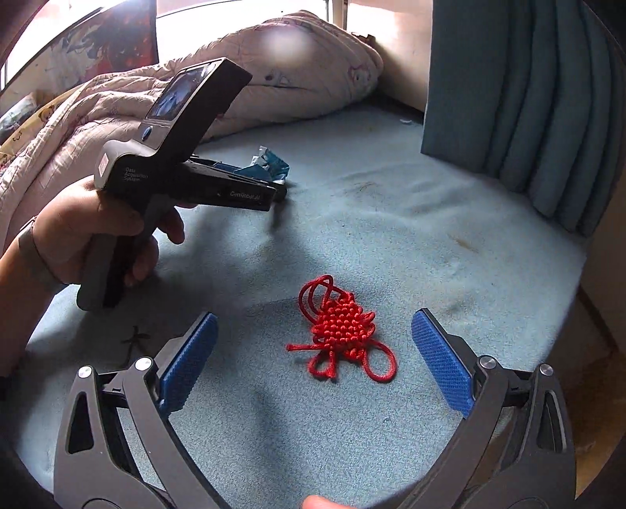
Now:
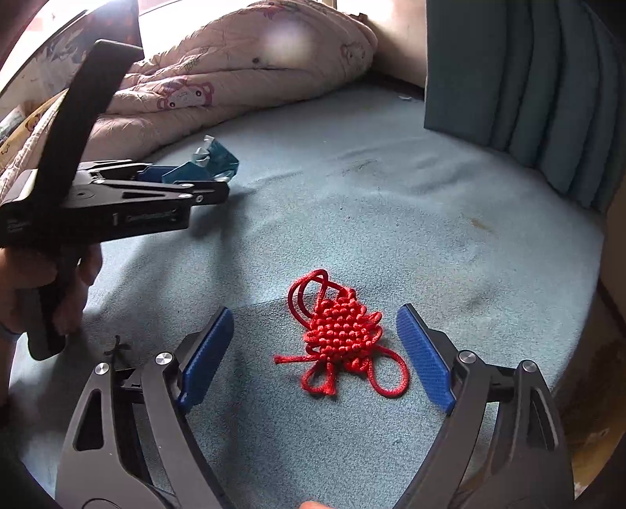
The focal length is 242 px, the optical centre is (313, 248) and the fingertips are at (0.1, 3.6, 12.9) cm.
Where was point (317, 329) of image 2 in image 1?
[322, 323]
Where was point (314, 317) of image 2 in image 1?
[320, 314]
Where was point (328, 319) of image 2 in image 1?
[332, 316]
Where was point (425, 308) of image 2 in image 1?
[411, 311]
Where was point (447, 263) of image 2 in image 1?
[432, 276]
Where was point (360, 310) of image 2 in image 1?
[357, 310]
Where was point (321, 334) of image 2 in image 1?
[326, 327]
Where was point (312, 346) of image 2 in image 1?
[318, 337]
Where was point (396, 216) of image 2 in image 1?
[390, 234]
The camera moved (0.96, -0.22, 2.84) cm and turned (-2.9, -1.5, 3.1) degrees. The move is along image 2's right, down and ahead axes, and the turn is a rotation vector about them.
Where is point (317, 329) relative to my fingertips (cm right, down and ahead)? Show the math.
In image 1: (322, 323)
Lens distortion: small
With the camera's turn undone = (322, 323) rotated by (2.9, 1.5, -3.1) degrees = (332, 309)
Parallax in y = 309 - 329 = -20 px
Pixels from centre = 309 - 248 = 61 px
Depth = (focal length * move down - pixels from centre * move ahead) / parallax = (242 * (-0.22) - 61 * 2.84) / (-20) = (-53.24 - 173.24) / (-20) = -226.48 / (-20) = 11.3 cm
Right of the camera = (x - centre x) * depth / focal length = (317 - 313) * 11.3 / 242 = 0.2 cm
Down from the camera = (y - centre y) * depth / focal length = (329 - 248) * 11.3 / 242 = 3.8 cm
From the fingertips = (right, down, depth) - fingertips = (0.2, 3.8, 11.3) - (0.1, 3.6, 12.9) = (0.1, 0.2, -1.6) cm
Between the fingers? yes
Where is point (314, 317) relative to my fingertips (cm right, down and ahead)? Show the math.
In image 1: (320, 314)
Lens distortion: small
With the camera's turn undone = (320, 314) rotated by (2.9, 1.5, -3.1) degrees = (329, 300)
Parallax in y = 300 - 317 = -17 px
Pixels from centre = 300 - 248 = 52 px
Depth = (focal length * move down - pixels from centre * move ahead) / parallax = (242 * (-0.22) - 52 * 2.84) / (-17) = (-53.24 - 147.68) / (-17) = -200.92 / (-17) = 11.8 cm
Right of the camera = (x - centre x) * depth / focal length = (314 - 313) * 11.8 / 242 = 0.0 cm
Down from the camera = (y - centre y) * depth / focal length = (317 - 248) * 11.8 / 242 = 3.4 cm
From the fingertips = (right, down, depth) - fingertips = (0.0, 3.4, 11.8) - (0.1, 3.6, 12.9) = (-0.1, -0.2, -1.1) cm
Between the fingers? yes
